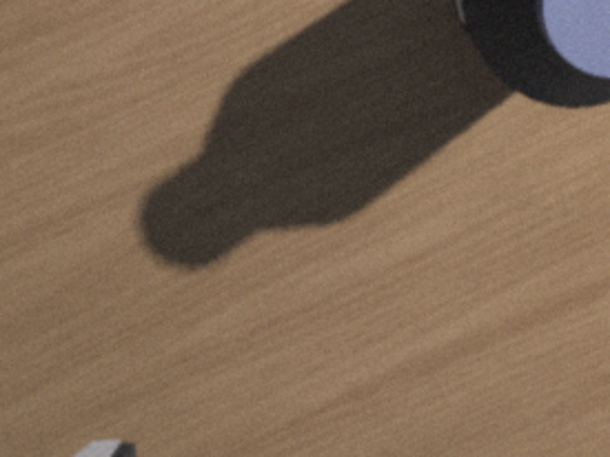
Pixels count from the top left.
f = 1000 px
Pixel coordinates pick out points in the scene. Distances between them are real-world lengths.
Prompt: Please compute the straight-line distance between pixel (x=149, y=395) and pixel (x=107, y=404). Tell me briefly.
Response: Going straight from pixel (x=149, y=395) to pixel (x=107, y=404) covers 0.7 in.

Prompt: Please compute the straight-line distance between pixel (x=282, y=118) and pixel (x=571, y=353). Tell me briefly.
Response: Going straight from pixel (x=282, y=118) to pixel (x=571, y=353) covers 5.7 in.

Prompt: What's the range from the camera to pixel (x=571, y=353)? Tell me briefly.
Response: Pixel (x=571, y=353) lies at roughly 15.1 in from the camera.

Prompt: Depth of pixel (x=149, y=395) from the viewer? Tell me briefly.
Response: The distance from the camera to pixel (x=149, y=395) is 16.0 in.

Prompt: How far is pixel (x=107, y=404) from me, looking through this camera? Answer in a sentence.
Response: The estimated depth of pixel (x=107, y=404) from the camera is 16.2 in.

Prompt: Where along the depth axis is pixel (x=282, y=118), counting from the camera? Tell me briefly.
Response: Pixel (x=282, y=118) has a depth from the camera of 14.6 in.

